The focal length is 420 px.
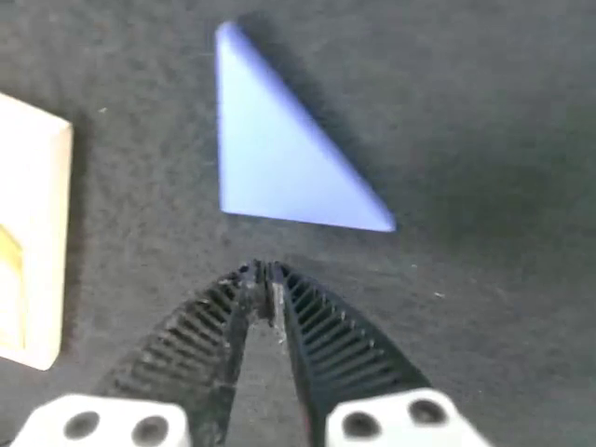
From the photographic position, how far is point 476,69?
100 millimetres

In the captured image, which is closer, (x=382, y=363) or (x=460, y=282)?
(x=382, y=363)

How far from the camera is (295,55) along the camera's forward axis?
10.2cm

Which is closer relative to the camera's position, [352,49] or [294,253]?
[352,49]

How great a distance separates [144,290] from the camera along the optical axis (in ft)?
0.502

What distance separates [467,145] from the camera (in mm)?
110

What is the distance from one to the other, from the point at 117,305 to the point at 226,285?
68 mm

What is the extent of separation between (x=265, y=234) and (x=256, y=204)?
0.014 m

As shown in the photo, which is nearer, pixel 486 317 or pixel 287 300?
pixel 287 300

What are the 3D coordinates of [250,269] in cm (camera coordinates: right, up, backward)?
(-1.2, -1.5, -12.1)

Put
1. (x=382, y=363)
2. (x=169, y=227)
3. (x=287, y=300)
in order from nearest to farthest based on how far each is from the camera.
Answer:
(x=382, y=363)
(x=287, y=300)
(x=169, y=227)

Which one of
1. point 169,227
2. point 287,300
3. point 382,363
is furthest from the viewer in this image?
point 169,227

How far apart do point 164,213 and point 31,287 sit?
6.4cm

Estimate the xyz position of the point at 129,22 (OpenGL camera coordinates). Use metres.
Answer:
(-0.039, 0.047, -0.102)

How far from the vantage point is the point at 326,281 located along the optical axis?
0.465ft

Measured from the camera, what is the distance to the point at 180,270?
0.146m

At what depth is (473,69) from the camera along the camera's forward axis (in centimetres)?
10.0

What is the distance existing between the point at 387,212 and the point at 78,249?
0.341 ft

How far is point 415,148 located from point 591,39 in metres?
0.044

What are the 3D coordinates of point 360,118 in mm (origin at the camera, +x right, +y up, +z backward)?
(18, 25, -109)

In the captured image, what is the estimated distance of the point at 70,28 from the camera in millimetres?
104

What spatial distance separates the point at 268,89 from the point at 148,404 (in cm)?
7.4

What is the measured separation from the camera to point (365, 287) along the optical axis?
14.1 centimetres
